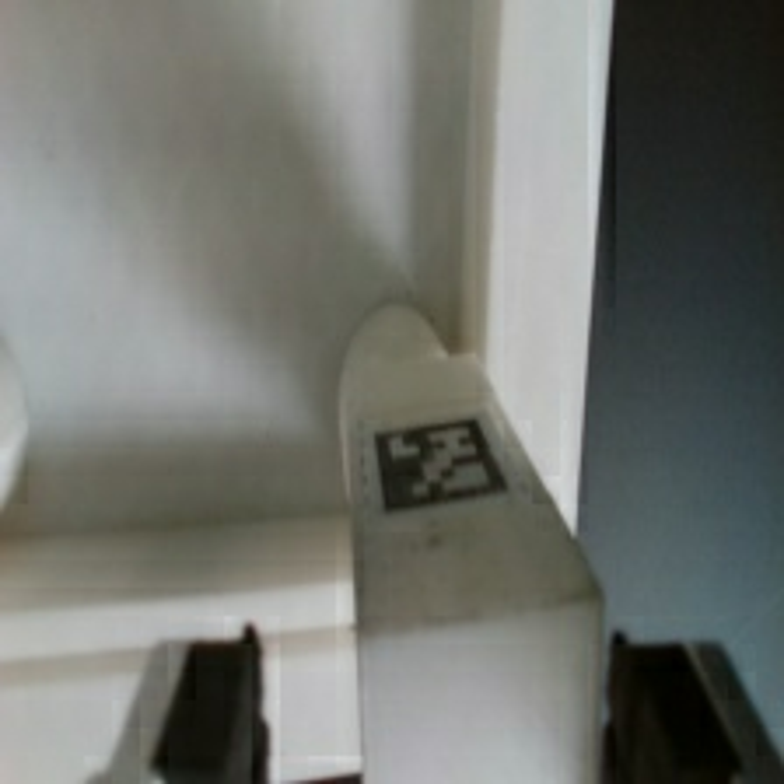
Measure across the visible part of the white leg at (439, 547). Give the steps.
True size ≈ 3.0 cm
Edges: (355, 553), (572, 538)
Apparent size = sqrt((572 - 355)^2 + (553 - 538)^2) = 218 px
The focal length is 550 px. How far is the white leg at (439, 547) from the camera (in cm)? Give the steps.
Distance = focal length * true size / apparent size = 550 * 3.0 / 218 = 7.6 cm
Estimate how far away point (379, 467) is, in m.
0.094
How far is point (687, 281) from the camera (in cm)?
17.3
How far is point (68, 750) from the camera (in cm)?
13.1
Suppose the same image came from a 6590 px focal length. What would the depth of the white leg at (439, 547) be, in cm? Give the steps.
Distance = focal length * true size / apparent size = 6590 * 3.0 / 218 = 90.7 cm
